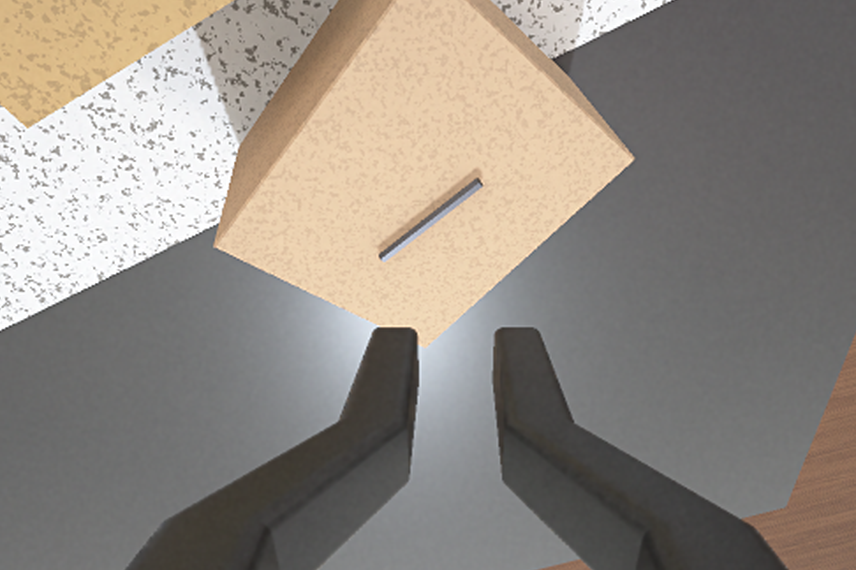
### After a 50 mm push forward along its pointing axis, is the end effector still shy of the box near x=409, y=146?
Yep

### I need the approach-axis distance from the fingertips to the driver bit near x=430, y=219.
95 mm

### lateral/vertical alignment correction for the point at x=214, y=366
Left by 150 mm / down by 137 mm

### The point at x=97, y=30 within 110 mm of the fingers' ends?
Nope

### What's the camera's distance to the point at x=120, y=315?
317 mm

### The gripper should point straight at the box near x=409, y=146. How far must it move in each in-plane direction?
Left by 16 mm / up by 24 mm

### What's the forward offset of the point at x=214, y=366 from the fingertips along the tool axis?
192 mm

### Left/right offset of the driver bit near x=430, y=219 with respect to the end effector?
Left by 9 mm

